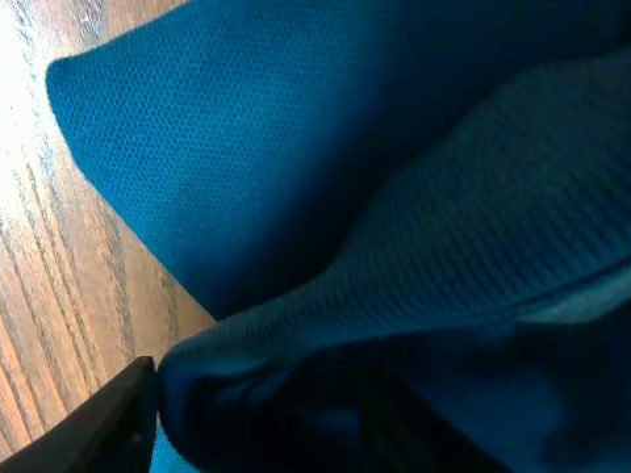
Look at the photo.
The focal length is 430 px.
1. how far should the hand go to the side and up or down to be in front of the clothes @ <301, 171>
right 0.9 centimetres, up 4.6 centimetres
2. How far in front of the tool tip does the clothes @ <301, 171> sit along the gripper's pointing direction, ignoring sideways offset?
roughly 1.5 centimetres
